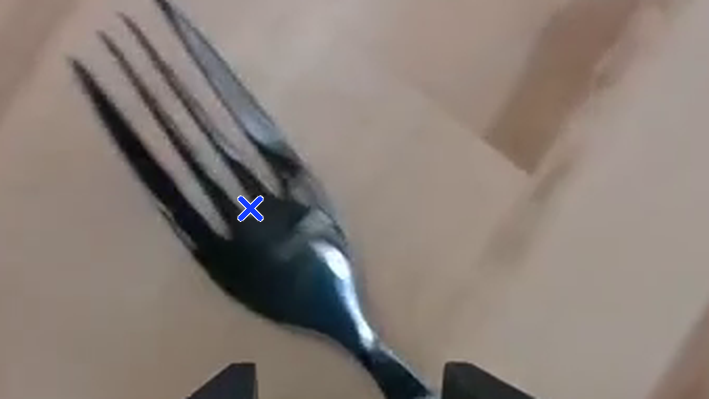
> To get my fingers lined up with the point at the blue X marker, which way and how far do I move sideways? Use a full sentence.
The left-right offset of the point at the blue X marker with respect to the end effector is 0.017 m left.
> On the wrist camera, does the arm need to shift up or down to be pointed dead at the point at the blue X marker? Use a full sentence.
Judging by the wrist camera, the tool tip reaches alignment with the point at the blue X marker by moving up.
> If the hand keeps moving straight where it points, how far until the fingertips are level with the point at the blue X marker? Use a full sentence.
Depth-wise, along the approach, the point at the blue X marker lies in front of the fingers by 0.009 m.
